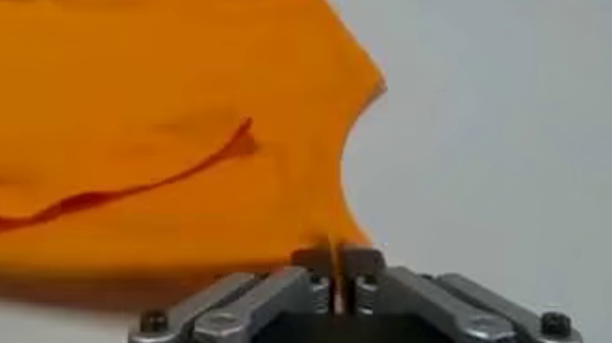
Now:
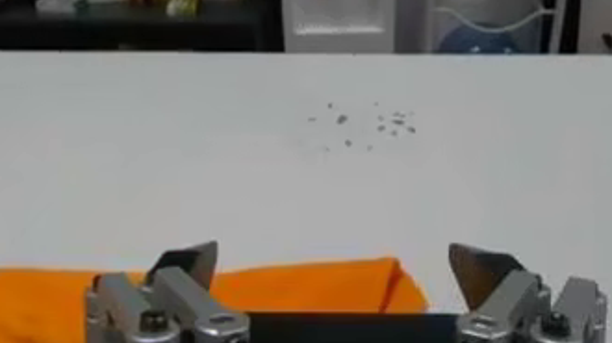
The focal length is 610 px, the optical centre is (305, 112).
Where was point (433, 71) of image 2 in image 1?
out of view
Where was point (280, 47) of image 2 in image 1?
out of view
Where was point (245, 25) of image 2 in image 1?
out of view
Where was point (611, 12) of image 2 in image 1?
out of view
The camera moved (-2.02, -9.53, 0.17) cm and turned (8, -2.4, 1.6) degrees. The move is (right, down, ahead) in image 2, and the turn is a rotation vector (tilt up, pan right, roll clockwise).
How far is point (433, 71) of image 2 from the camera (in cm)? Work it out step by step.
In image 1: out of view, so can't triangulate
Depth ~ 67.4 cm
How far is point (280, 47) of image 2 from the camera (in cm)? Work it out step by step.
In image 1: out of view, so can't triangulate
Depth ~ 190.6 cm
